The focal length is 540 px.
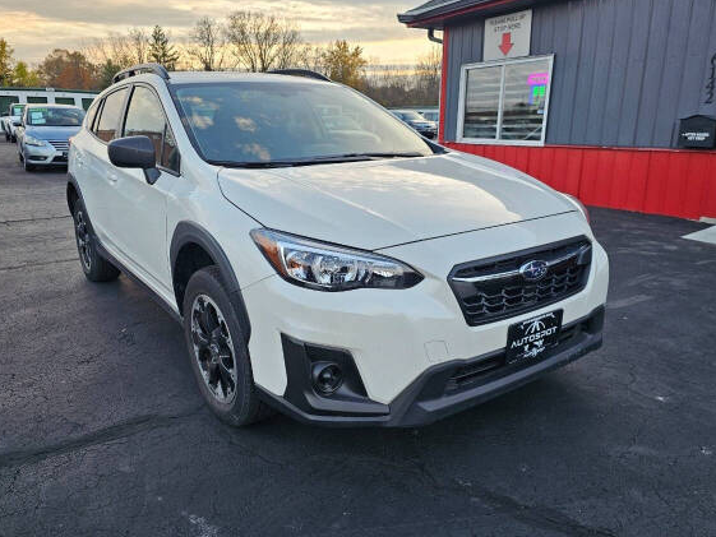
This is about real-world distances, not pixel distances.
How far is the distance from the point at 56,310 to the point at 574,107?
26.1 ft

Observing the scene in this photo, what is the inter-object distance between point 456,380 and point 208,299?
121 cm

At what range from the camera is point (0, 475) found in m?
2.34

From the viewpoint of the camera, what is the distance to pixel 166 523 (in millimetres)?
2068

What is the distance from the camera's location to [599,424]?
2.71 m

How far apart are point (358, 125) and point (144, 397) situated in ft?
6.85

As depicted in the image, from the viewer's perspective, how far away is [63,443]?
101 inches

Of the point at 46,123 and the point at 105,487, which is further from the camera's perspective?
the point at 46,123

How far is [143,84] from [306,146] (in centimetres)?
132

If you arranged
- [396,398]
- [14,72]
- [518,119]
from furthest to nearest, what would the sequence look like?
1. [14,72]
2. [518,119]
3. [396,398]

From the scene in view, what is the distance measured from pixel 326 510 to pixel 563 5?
9021 millimetres

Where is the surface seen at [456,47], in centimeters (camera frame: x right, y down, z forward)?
(193, -434, 1068)

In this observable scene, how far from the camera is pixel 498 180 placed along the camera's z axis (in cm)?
290

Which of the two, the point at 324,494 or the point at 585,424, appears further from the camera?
the point at 585,424

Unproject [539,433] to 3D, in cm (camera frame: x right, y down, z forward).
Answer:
(87, 79, 263)

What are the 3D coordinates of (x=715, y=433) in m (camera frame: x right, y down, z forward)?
(1.71, 0.79, 2.63)

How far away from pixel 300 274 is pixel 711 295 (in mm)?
4028

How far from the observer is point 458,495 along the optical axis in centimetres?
222

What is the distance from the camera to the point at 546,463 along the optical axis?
94.8 inches

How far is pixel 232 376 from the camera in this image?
2561 millimetres

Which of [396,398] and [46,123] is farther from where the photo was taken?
[46,123]

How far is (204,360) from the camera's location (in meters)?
2.79

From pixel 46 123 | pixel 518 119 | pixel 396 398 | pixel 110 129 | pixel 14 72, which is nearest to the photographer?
pixel 396 398
